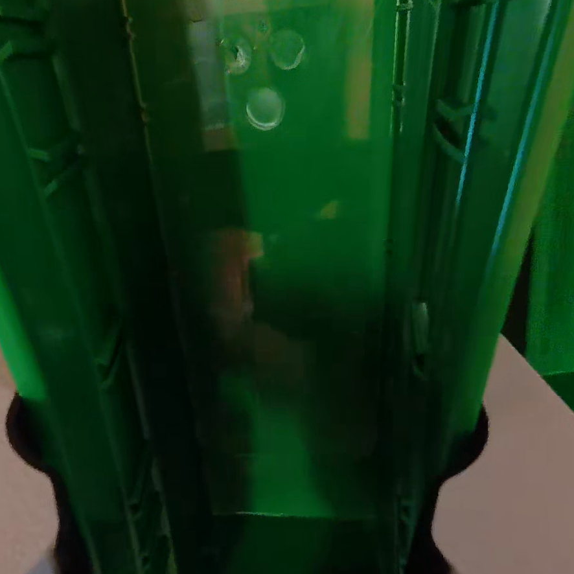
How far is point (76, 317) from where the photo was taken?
10.7 centimetres

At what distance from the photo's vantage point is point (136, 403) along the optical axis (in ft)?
0.447

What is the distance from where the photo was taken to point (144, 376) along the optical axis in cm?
14.4

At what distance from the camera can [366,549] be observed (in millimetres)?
196

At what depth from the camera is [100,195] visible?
124 millimetres

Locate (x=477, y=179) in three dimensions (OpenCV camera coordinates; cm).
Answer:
(2.9, -1.5, 8.6)

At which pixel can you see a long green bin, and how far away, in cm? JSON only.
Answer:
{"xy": [265, 210], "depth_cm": 16.6}

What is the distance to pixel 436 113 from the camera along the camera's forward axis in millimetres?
111

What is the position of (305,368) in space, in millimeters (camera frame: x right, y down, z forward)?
(5, 31, 183)

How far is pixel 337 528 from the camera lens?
204mm

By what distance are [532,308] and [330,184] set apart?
0.133 m

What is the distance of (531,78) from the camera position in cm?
7.1
